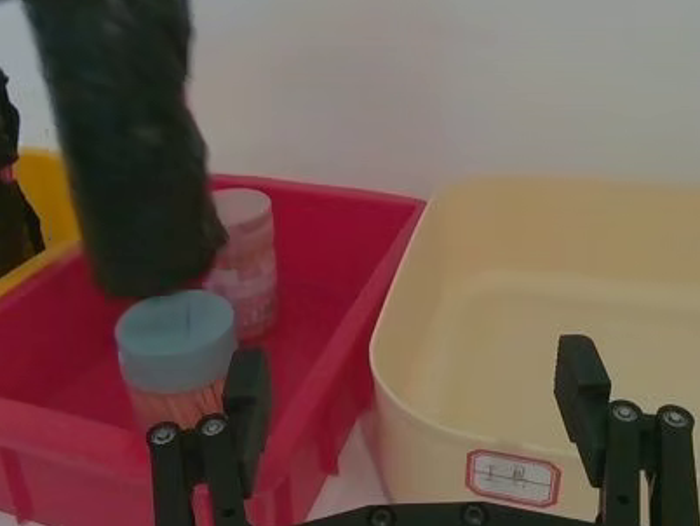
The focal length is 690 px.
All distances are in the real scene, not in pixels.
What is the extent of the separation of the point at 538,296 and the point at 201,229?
279 mm

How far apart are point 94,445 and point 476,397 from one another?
0.204 meters

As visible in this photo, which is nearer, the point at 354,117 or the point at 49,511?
the point at 49,511

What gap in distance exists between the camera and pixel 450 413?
1.220 ft

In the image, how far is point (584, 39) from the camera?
42.9 centimetres

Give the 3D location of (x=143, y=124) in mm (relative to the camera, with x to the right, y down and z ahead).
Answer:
(-68, -46, 226)

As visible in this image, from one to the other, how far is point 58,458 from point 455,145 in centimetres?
34.0

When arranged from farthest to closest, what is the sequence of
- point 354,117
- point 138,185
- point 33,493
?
1. point 354,117
2. point 33,493
3. point 138,185

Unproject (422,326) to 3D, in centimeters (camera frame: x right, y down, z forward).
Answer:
(4.2, 3.6, 39.6)

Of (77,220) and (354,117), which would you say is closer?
(77,220)

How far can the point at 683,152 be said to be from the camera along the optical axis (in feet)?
1.443

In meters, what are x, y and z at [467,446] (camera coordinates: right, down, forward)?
(0.039, 0.061, 0.230)

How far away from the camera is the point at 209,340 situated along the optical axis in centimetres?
28.7

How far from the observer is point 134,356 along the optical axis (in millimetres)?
285

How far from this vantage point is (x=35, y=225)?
0.482m

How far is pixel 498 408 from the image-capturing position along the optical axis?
37.3 cm

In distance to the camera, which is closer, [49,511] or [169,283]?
[169,283]

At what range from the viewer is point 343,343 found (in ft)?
0.992

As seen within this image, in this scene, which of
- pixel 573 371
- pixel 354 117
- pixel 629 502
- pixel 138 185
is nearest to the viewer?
pixel 629 502

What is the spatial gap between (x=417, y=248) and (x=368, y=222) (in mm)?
71

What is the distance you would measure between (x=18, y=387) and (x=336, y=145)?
0.931 ft

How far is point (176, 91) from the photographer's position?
231 millimetres

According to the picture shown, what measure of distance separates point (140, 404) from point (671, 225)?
13.32 inches
